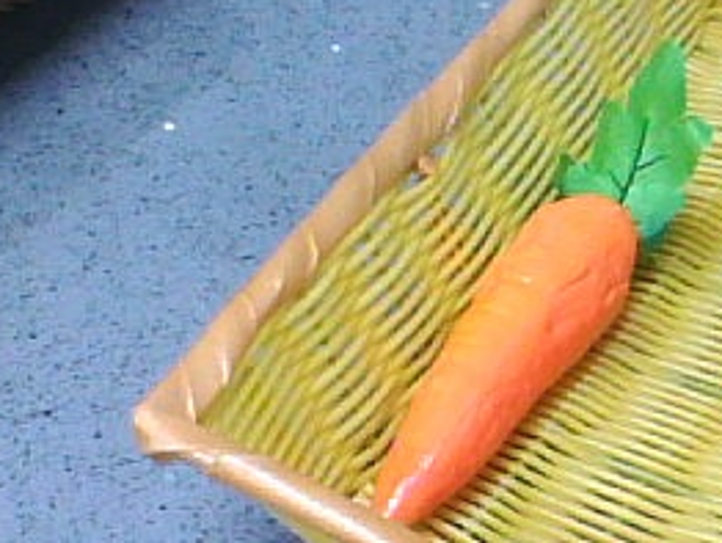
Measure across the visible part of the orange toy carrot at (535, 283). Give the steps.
Actual size ≈ 3.8 cm
Edge pixels: (497, 255), (601, 331)
Size in the image = sqrt((601 - 497)^2 + (331 - 255)^2) = 129 px
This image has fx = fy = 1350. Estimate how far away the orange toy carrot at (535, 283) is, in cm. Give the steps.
Depth = focal length * actual size / size in the image = 1350 * 3.8 / 129 = 39.8 cm
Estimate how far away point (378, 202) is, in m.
0.384
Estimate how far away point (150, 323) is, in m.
0.436
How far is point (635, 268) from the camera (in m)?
0.447
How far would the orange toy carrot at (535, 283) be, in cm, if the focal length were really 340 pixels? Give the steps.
Depth = focal length * actual size / size in the image = 340 * 3.8 / 129 = 10.0 cm
